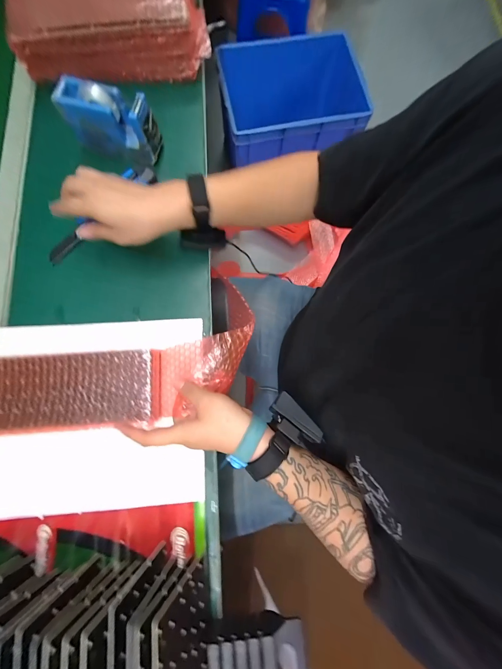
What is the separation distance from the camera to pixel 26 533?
0.325 metres

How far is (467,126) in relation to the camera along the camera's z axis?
6.51 inches

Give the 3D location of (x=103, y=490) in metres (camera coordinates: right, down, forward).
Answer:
(-0.208, 0.220, 0.350)

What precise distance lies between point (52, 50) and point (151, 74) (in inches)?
6.00

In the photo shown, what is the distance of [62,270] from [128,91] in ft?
1.236

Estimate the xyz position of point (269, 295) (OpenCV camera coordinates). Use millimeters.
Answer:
(37, -79, 501)

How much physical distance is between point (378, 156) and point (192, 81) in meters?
0.426

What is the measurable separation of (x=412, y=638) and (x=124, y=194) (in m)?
0.549

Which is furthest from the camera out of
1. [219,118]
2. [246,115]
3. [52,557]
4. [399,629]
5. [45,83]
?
[246,115]

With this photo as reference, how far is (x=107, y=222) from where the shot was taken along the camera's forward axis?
314mm

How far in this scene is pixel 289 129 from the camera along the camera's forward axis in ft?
3.034

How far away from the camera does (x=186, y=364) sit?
1.105 feet

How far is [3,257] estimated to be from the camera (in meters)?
0.396

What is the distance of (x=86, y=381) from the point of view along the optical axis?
13.22 inches

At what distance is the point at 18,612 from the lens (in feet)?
0.796

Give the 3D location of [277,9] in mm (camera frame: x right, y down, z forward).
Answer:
(107, -1308, 1001)

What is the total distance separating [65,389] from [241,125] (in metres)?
1.636

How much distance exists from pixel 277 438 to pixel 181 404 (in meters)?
0.135

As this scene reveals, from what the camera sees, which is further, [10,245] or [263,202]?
[10,245]

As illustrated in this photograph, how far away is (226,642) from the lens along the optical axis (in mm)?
286

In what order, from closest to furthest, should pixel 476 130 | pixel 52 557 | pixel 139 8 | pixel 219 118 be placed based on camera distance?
pixel 476 130
pixel 52 557
pixel 139 8
pixel 219 118

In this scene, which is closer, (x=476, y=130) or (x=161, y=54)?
(x=476, y=130)

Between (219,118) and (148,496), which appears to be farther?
(219,118)
